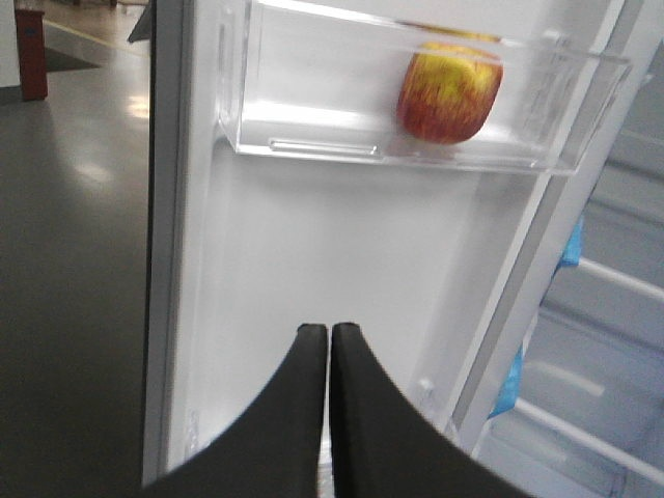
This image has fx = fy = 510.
[request] Of the surface at column 537, row 295 and the surface at column 569, row 389, which sits deeper in the scene?
[reply] The surface at column 569, row 389.
[request] How far into the scene is the surface at column 624, row 426, counting from the camera? No need to be exact.
[reply] 1152 mm.
[request] Compare the depth of the surface at column 457, row 105 and the surface at column 466, row 267. Which is farther?
[reply] The surface at column 466, row 267.
[request] Which sits further from the lens, the surface at column 57, row 339 or the surface at column 573, row 32?
[reply] The surface at column 57, row 339.
[request] The surface at column 457, row 105 and the surface at column 466, row 267: distance? No need to be exact.
[reply] 217 mm.
[request] Checking: how far is the surface at column 57, row 339 from the surface at column 569, row 389? No need to be exact.
[reply] 1509 mm.
[request] Give an estimate of the distance between the surface at column 537, row 295 and the surface at column 573, row 32. No need to be exact.
[reply] 276 mm.
